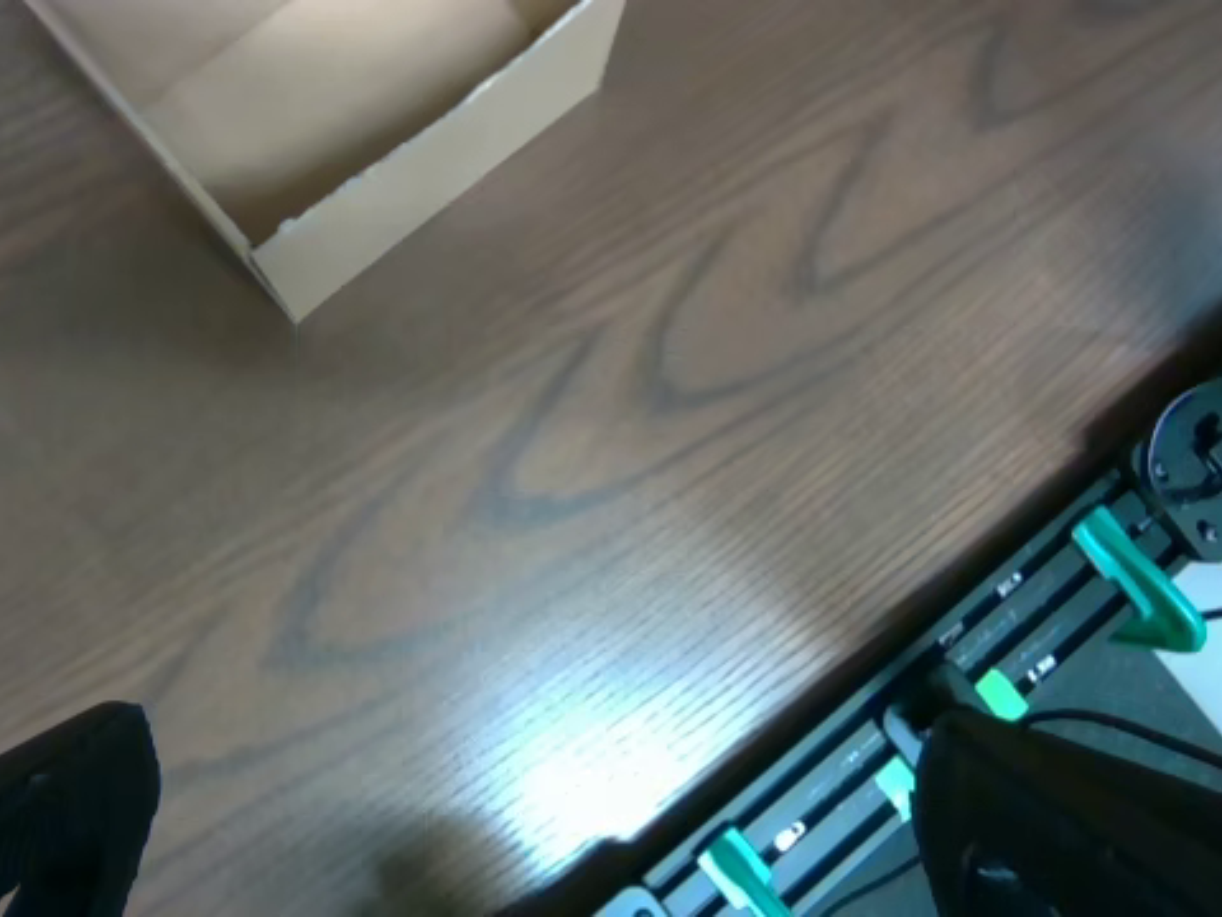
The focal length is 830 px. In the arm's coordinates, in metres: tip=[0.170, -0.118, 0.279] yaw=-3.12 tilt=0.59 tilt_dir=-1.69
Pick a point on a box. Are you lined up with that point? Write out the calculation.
Box: pixel (324, 113)
Where the gripper would land: (464, 615)
Error right in the picture ≈ -0.074 m
Error up in the picture ≈ 0.240 m
Picture right, in the arm's axes = (cos(yaw), sin(yaw)) = (cos(-3.12), sin(-3.12)) = (-1.000, -0.022)
Picture up, in the arm's axes = (-sin(yaw), cos(yaw)) = (0.022, -1.000)
Move = error right × picture right + error up × picture up = -0.074 × (-1.000, -0.022) + 0.240 × (0.022, -1.000) = (0.079, -0.238) m
Goal = tip + move = (0.170, -0.118) + (0.079, -0.238) = (0.249, -0.356) m
Distance to move = √(0.079² + (-0.238)²) = 0.251 m
Lined up (within 0.02 m)? 0.251 ≥ 0.02, so no
